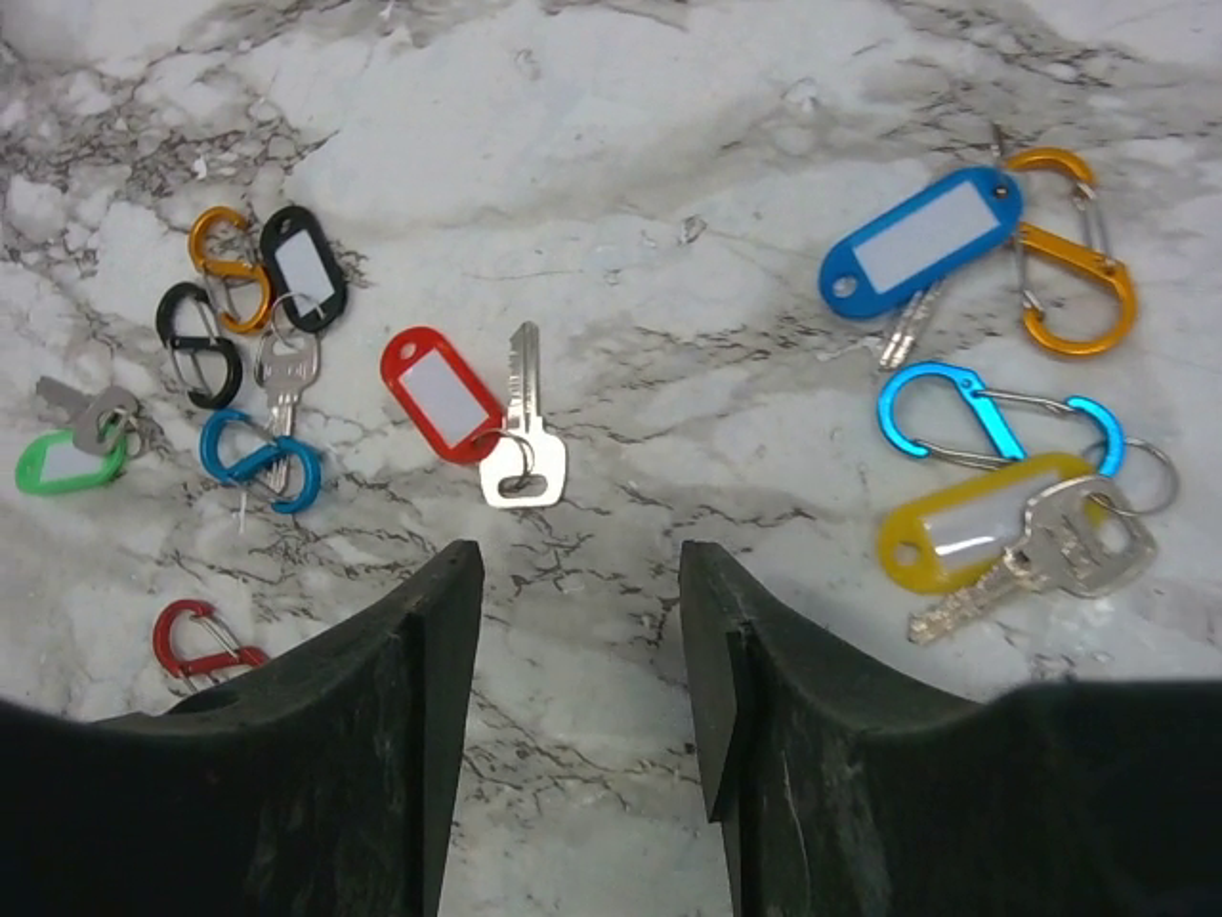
Question: If I exchange the positions of the silver key at <527, 463> and the blue carabiner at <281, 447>, which way does the silver key at <527, 463> travel in this photo, left or right?
A: right
B: left
Answer: B

Question: If a robot used the green tag at <52, 467>'s position as its estimate of where the red tag at <430, 381> is, which way would that estimate be off in the image, left or right?
A: left
B: right
Answer: A

Question: Would the centre of the photo get closer to the blue carabiner if the blue carabiner were nudged slightly rightward?
A: yes
B: no
Answer: A

Question: Cutting a strip off one side of this photo to lose the red tag at <430, 381> but keep the green tag at <52, 467>, which side should I cut, left or right?
A: right
B: left
Answer: A

